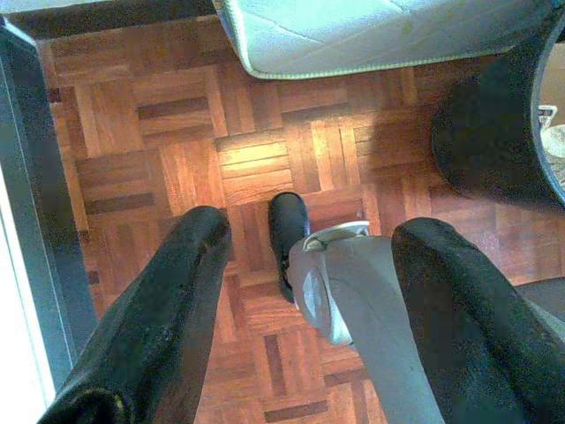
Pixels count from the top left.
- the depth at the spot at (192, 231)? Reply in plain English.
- Approximately 0.084 meters.
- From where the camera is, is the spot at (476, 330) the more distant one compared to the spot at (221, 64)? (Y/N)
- N.
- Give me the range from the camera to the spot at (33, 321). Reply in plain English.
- It's 0.536 meters away.
